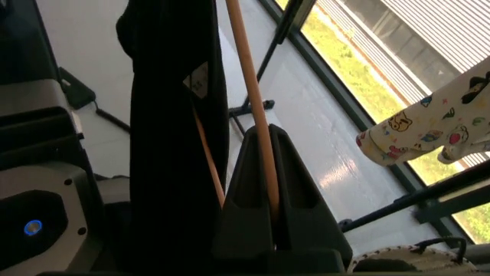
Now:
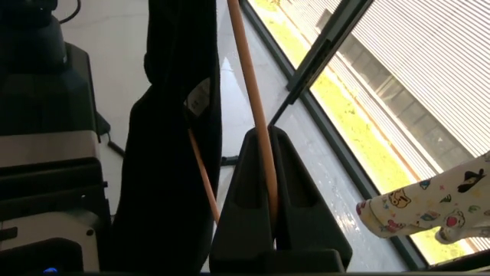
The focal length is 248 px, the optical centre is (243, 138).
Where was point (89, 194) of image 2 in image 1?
[64, 147]
